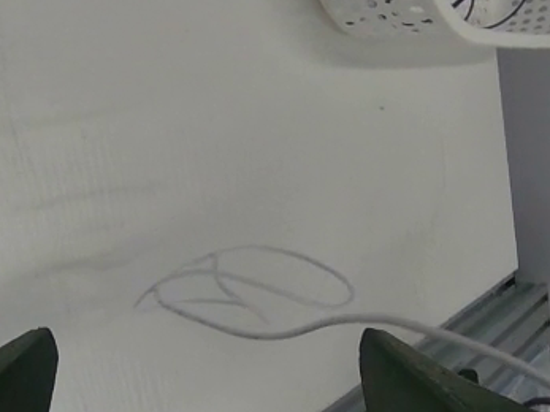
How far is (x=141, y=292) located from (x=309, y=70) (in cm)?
19.0

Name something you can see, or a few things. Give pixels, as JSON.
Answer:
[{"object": "white cable", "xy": [462, 343]}]

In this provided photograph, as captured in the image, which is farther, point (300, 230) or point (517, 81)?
point (517, 81)

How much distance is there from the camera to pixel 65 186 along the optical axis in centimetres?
26.8

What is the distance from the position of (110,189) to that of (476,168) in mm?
401

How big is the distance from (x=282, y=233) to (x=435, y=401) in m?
0.28

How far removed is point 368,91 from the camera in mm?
459

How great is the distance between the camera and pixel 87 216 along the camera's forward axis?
27.5cm

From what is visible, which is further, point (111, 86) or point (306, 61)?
point (306, 61)

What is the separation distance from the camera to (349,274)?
0.43 metres

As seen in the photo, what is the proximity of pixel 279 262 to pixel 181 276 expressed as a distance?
0.255 feet

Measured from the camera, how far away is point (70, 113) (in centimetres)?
27.2

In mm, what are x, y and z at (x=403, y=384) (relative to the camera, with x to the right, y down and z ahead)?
(24, 34, 118)

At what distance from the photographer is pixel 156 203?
1.002 ft

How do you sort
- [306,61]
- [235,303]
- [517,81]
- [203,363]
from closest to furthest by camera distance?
[203,363] < [235,303] < [306,61] < [517,81]

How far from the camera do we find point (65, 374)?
0.850 feet

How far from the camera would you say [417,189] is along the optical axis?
1.655 ft

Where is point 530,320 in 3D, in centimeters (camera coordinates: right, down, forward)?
(26.4, 12.0, 66.4)
